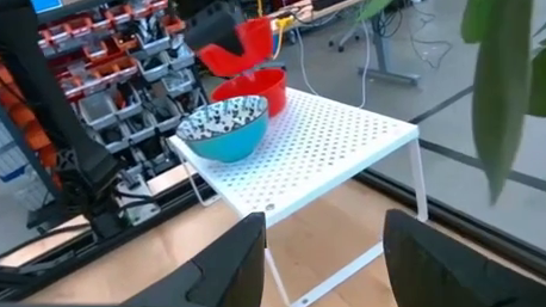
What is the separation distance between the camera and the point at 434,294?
0.07 m

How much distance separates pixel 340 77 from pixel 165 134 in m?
1.88

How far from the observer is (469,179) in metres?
1.82

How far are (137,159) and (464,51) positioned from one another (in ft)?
9.01

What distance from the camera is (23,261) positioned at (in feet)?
2.25

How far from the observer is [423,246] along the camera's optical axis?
3.14 inches

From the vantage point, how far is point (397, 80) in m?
3.12

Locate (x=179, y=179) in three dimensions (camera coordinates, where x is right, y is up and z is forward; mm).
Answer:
(-184, -52, 768)

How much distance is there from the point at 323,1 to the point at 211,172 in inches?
91.91

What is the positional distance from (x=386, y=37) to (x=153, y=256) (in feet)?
10.24

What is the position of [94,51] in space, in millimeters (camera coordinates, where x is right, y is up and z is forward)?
(-978, 556, 2150)

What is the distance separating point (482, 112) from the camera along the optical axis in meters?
0.06

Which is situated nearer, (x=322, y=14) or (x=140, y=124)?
(x=140, y=124)

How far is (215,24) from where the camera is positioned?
1.312 feet

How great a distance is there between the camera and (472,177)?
182.9 cm

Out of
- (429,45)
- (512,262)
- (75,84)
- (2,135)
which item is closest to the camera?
(512,262)

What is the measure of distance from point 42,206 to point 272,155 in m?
2.71

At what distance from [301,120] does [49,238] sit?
0.54 meters

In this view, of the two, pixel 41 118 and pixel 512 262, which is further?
pixel 41 118

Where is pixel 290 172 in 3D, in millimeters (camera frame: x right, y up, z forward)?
(19, -21, 426)

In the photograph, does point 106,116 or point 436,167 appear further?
point 106,116

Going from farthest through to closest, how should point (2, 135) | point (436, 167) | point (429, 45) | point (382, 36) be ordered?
point (429, 45), point (382, 36), point (2, 135), point (436, 167)

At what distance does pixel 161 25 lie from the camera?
215.9cm
